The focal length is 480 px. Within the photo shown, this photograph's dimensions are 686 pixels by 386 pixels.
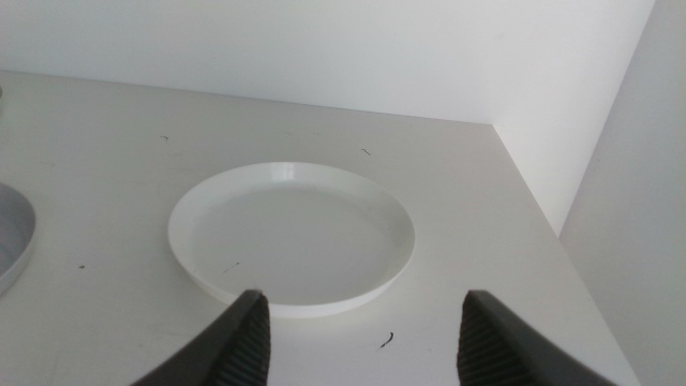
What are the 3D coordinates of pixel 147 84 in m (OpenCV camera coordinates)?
(-0.253, -0.140, 0.631)

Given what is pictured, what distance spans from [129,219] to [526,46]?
0.479 metres

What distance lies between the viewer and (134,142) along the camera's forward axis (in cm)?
49.7

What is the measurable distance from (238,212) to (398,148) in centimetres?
22.1

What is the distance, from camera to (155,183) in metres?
0.436

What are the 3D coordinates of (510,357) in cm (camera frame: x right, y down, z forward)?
(3.0, 3.0, 8.8)

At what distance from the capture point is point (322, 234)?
39.3 cm

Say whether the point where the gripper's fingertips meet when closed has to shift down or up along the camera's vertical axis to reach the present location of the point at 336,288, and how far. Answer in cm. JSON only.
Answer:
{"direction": "down", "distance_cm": 3.7}

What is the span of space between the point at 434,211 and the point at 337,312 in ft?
0.537

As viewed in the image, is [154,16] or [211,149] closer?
[211,149]

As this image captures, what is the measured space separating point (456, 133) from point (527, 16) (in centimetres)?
15.5

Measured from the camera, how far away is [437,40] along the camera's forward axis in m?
0.584

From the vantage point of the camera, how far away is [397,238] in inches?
15.26

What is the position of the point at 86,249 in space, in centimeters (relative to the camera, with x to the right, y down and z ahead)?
(-18.5, 4.1, 35.1)

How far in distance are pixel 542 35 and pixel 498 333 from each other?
567 millimetres

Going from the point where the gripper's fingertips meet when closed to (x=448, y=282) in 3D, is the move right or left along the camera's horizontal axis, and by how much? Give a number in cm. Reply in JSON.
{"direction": "right", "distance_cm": 7.2}

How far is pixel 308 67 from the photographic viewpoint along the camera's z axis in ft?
1.996

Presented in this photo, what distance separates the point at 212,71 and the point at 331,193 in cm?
27.9

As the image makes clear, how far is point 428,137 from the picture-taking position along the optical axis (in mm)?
587

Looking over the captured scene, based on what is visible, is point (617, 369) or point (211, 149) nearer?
point (617, 369)

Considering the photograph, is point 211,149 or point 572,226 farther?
point 572,226

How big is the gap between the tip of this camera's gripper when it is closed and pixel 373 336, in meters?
0.201

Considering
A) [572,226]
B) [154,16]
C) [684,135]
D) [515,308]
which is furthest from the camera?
[572,226]

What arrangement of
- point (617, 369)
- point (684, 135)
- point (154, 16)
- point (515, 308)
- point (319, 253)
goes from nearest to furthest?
point (617, 369) → point (515, 308) → point (319, 253) → point (684, 135) → point (154, 16)

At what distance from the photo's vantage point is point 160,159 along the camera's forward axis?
0.474 m

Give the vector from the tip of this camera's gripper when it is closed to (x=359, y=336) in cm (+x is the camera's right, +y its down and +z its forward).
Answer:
(0.4, 6.0, 19.0)

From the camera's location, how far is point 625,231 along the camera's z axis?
57.8 cm
